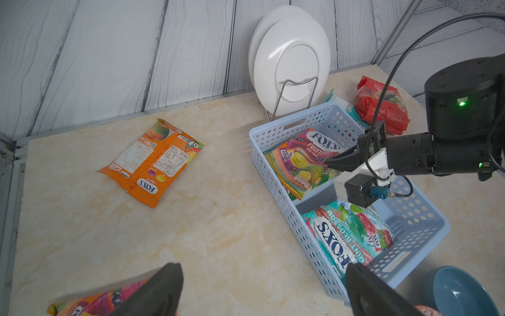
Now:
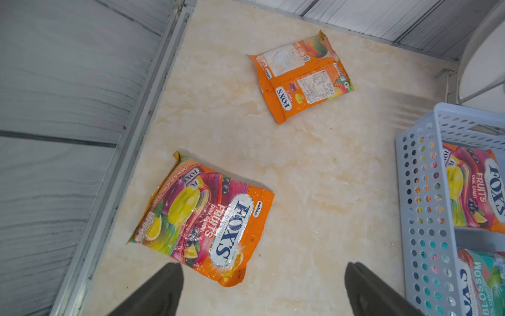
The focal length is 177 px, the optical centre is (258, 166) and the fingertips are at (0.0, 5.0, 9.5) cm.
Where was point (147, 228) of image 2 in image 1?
out of view
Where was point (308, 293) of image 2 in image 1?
out of view
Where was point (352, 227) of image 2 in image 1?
[251, 244]
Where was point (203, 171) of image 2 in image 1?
[86, 304]
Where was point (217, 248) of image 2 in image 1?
out of view
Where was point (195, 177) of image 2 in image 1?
[80, 314]
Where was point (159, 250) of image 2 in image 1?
out of view
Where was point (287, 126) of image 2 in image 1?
[163, 204]
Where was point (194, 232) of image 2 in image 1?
out of view
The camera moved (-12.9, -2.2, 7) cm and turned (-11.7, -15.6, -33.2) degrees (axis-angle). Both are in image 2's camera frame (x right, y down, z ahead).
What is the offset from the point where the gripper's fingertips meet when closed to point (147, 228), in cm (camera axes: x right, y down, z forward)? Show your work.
In image 1: out of view, so can't triangulate
Depth by eye ≈ 23.1 cm
Right of the camera ≈ -14.5 cm
Down from the camera ≈ 7.6 cm
Offset = (right, down, depth) − fingertips = (-14.5, 7.6, 23.1) − (0.0, 5.0, 9.5) = (-14.5, 2.6, 13.6) cm
Between the fingers? no
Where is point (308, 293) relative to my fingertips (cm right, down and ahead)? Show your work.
In image 1: out of view, so can't triangulate
Depth by eye ≈ 25.3 cm
Right of the camera ≈ 7.1 cm
Down from the camera ≈ 17.0 cm
Offset = (right, down, depth) − fingertips = (7.1, 17.0, 25.3) − (0.0, 5.0, 9.5) = (7.1, 12.0, 15.8) cm
Between the fingers? no
